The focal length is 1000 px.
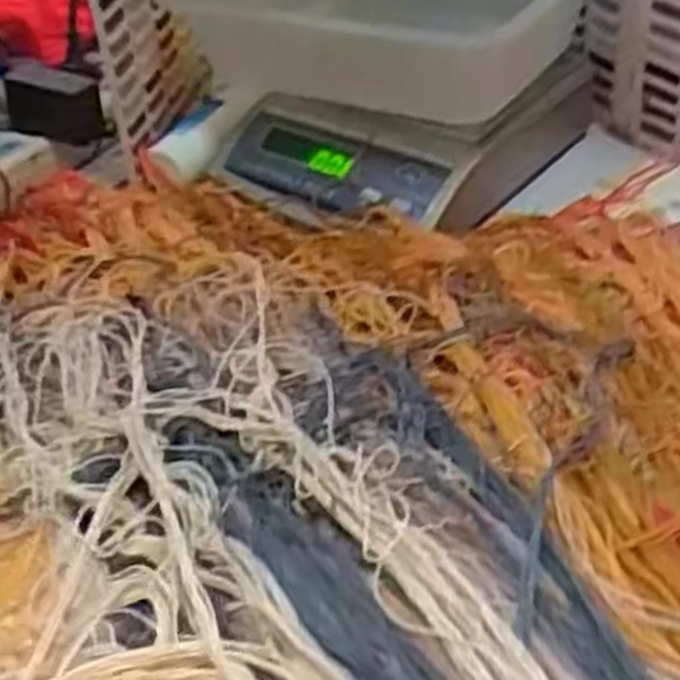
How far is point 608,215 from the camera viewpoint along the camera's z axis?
0.622 meters

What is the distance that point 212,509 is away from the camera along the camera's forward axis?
473 mm

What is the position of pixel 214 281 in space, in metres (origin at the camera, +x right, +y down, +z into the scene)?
(-0.074, -0.034, 0.594)

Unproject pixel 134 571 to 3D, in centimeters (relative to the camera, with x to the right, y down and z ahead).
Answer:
(-9.3, 10.5, 45.3)

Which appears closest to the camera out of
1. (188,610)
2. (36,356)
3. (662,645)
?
(662,645)

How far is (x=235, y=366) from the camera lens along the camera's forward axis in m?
0.537

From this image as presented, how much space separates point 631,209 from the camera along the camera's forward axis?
624 millimetres

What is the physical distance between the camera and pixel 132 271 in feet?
2.095

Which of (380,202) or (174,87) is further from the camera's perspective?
(174,87)

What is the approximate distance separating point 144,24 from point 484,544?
49.1 cm

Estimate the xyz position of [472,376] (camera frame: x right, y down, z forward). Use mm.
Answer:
(67, 19, 503)

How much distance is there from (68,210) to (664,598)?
487mm

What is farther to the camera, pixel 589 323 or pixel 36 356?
pixel 36 356

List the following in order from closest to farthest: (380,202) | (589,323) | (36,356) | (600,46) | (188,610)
1. (188,610)
2. (589,323)
3. (36,356)
4. (380,202)
5. (600,46)

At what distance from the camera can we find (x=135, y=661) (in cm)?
41.8

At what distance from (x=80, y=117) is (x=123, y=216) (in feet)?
0.335

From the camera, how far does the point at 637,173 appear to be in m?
0.678

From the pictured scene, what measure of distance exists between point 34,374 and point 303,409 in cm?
17.7

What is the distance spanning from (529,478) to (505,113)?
1.020ft

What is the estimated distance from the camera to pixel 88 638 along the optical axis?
433mm

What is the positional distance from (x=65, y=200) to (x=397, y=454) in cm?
37.5

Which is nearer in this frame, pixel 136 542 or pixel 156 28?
pixel 136 542

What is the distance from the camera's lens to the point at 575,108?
0.728 metres
